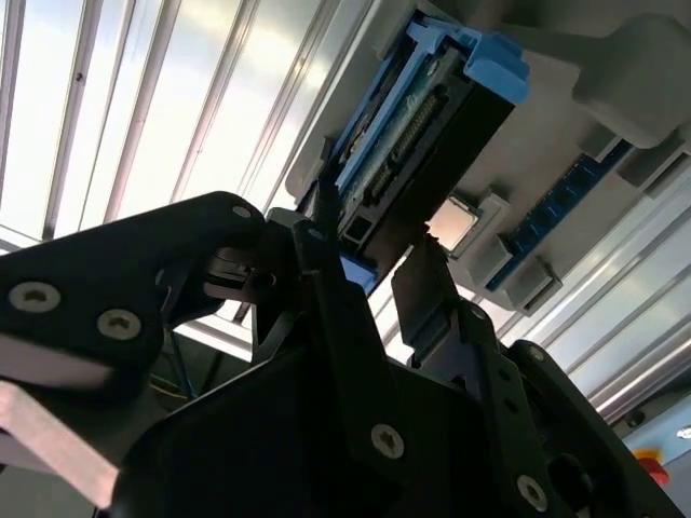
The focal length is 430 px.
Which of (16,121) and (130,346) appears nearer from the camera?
(130,346)

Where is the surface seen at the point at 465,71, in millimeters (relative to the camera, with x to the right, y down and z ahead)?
(31, -47, 107)

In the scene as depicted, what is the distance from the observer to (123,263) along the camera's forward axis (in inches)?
2.99

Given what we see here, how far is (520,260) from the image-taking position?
0.283 metres

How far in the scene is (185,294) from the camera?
9.5cm

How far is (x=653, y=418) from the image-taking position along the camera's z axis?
1.190 ft

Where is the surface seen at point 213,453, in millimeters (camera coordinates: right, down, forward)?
(-18, 27, 59)

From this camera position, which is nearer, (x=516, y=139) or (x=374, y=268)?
(x=374, y=268)

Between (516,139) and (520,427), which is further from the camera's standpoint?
(516,139)

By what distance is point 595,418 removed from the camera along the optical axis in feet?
0.321

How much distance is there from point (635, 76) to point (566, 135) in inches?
6.17

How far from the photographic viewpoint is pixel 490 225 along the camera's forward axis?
0.289 m

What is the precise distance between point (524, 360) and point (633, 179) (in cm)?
21.4

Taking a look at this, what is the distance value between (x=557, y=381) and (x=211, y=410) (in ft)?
0.278

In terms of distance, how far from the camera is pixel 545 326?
0.356m

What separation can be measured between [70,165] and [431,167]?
0.281 meters

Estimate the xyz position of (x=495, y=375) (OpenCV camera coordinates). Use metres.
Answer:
(0.032, 0.025, 0.091)

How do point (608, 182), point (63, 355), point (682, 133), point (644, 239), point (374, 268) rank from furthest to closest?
point (644, 239)
point (608, 182)
point (682, 133)
point (374, 268)
point (63, 355)

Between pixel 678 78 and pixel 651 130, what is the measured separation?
0.58 inches

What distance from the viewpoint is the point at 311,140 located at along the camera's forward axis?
27.8 cm

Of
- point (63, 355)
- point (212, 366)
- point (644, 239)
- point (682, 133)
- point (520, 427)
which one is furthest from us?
point (212, 366)

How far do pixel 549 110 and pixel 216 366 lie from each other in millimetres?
1344

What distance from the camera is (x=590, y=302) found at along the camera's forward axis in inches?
13.44
